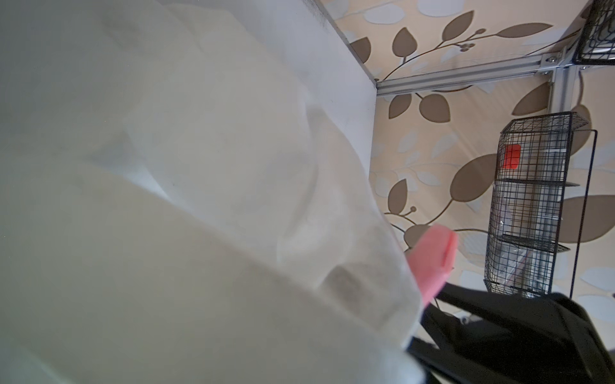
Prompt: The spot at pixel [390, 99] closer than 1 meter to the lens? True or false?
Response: True.

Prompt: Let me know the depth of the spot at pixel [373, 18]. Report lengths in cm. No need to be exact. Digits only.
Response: 42

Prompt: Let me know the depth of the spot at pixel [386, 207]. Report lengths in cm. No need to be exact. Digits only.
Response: 71

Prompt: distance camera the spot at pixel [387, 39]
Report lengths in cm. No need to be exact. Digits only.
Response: 48

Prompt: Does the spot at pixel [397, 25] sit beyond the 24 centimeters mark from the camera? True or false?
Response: True.

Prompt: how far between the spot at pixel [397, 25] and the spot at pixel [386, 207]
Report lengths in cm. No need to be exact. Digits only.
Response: 47

